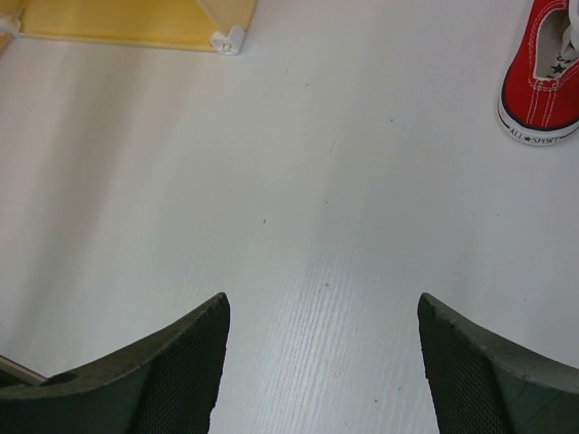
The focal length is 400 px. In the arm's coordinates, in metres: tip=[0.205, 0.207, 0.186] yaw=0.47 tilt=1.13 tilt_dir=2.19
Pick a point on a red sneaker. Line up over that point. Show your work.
Red sneaker: pixel (576, 38)
Where the gripper would land: (389, 325)
Error right in the picture ≈ 0.143 m
Error up in the picture ≈ 0.187 m
Picture right, in the arm's axes = (cos(yaw), sin(yaw)) = (cos(0.47), sin(0.47)) = (0.892, 0.453)
Picture up, in the arm's axes = (-sin(yaw), cos(yaw)) = (-0.453, 0.892)
Move = error right × picture right + error up × picture up = 0.143 × (0.892, 0.453) + 0.187 × (-0.453, 0.892) = (0.043, 0.232) m
Target = tip + move = (0.205, 0.207) + (0.043, 0.232) = (0.248, 0.439) m
Length of the move = √(0.043² + 0.232²) = 0.236 m
Already lined up (within 0.02 m)? 0.236 ≥ 0.02, so no
